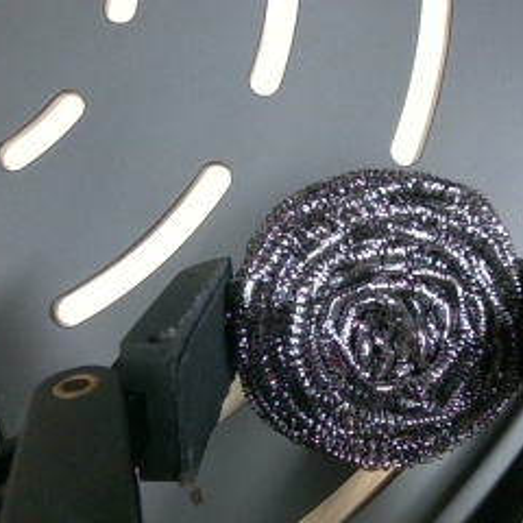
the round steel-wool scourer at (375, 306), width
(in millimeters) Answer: ~46 millimeters
